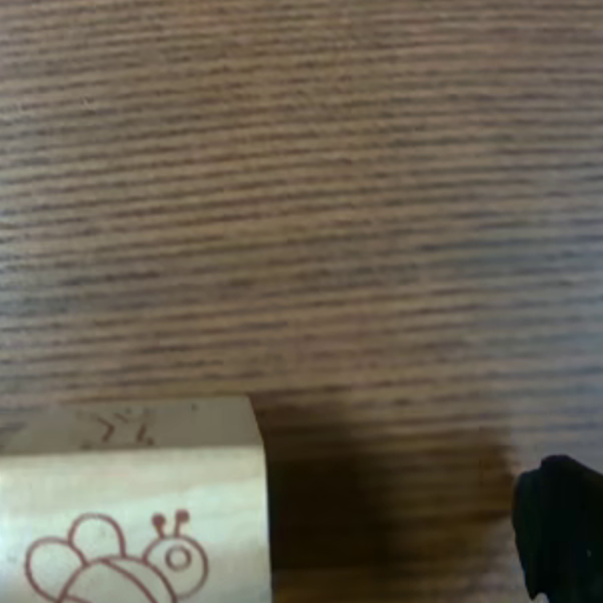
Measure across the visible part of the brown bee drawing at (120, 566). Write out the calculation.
Real size ≈ 2.0 cm
Opposite edges: (27, 571), (206, 563)
Apparent size = √((206 − 27)² + (571 − 563)²) = 179 px
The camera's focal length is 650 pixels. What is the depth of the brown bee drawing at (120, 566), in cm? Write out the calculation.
Distance from the camera = focal length × real size ÷ apparent size = 650 × 2.0 ÷ 179 = 7.3 cm
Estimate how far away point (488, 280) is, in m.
0.102
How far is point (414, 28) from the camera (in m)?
0.101
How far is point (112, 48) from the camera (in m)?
0.100
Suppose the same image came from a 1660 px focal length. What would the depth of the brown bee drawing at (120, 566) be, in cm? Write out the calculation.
Distance from the camera = focal length × real size ÷ apparent size = 1660 × 2.0 ÷ 179 = 18.5 cm
